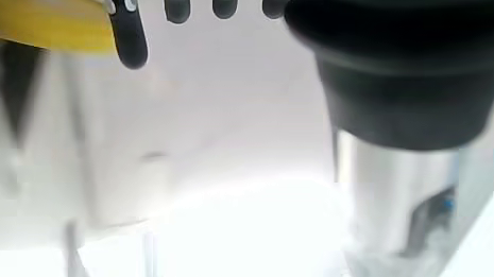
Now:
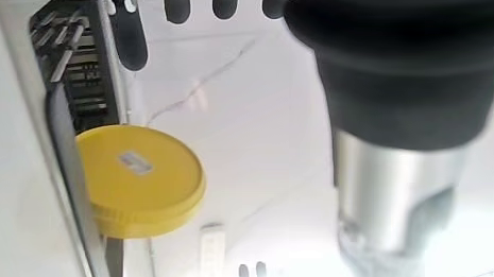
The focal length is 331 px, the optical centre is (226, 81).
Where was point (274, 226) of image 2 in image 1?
[221, 160]
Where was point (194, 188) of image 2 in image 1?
hidden
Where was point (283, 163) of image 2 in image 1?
[231, 92]
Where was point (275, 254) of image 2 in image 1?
[223, 190]
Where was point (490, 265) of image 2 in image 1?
hidden
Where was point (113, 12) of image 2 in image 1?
on the gripper
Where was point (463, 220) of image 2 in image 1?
hidden
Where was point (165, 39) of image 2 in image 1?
out of view
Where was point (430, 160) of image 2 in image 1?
on the gripper
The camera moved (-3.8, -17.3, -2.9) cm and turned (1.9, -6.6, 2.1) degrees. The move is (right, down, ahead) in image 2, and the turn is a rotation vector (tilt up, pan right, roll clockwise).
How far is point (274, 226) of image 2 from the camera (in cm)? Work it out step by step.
Match in image 1: (221, 160)
Lens distortion: small
Corrected for the turn = (221, 160) rotated by (-1.9, 6.6, -2.1) degrees = (263, 172)
Shift in y = 172 - 226 = -54 px
Pixels from centre = 172 - 81 = 91 px
Depth = (focal length * move down - pixels from centre * move ahead) / shift = (331 * (-17.3) - 91 * (-2.9)) / (-54) = (-5726.3 - (-263.9)) / (-54) = -5462.4 / (-54) = 101.2 cm
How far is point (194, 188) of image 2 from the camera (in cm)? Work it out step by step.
Match in image 1: hidden, so can't triangulate
Depth by eye ≈ 40.9 cm
